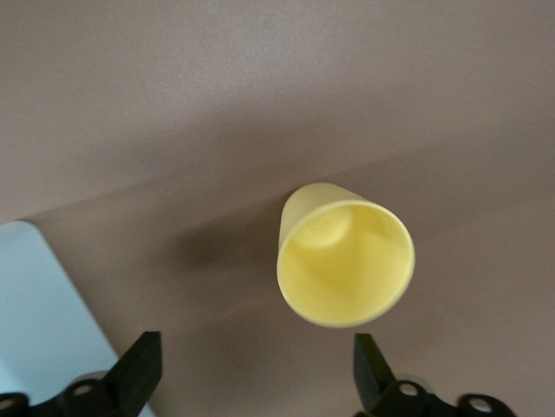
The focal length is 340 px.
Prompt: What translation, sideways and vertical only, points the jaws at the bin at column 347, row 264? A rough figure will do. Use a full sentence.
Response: To aim the arm at the bin at column 347, row 264, jog it 2 inches right and 1 inch up.

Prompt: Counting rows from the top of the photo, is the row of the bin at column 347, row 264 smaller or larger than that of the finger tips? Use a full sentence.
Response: The row number is smaller for the bin at column 347, row 264.

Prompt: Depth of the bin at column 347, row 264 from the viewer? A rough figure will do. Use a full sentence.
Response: The bin at column 347, row 264 is at a depth of 10 inches.

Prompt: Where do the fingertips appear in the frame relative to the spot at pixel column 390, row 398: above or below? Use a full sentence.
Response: The fingertips appear above the spot at pixel column 390, row 398 in the frame.

